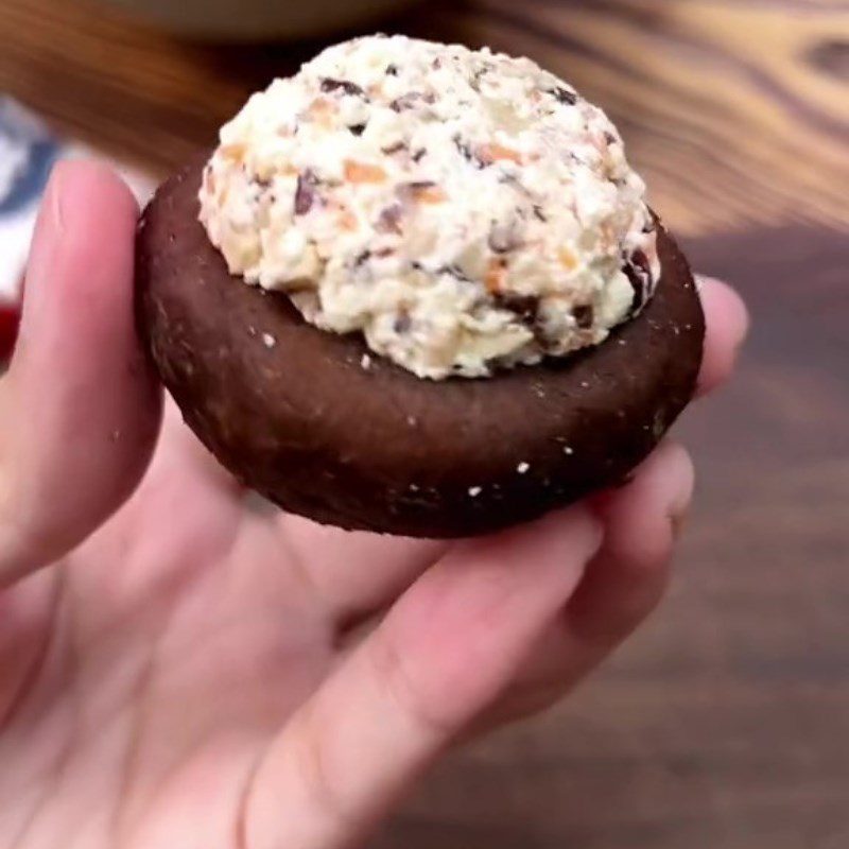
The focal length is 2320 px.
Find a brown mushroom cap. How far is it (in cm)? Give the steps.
Position in the image: (395, 412)
Edge pixels: (149, 348), (658, 437)
Size in pixels = sqrt((658 - 149)^2 + (437 - 348)^2) = 517 px
Physical size: about 5.9 cm
Depth = focal length * physical size / size in pixels = 2320 * 5.9 / 517 = 26.5 cm
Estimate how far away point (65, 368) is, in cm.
27.1
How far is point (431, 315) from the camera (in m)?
0.258
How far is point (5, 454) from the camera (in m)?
0.278
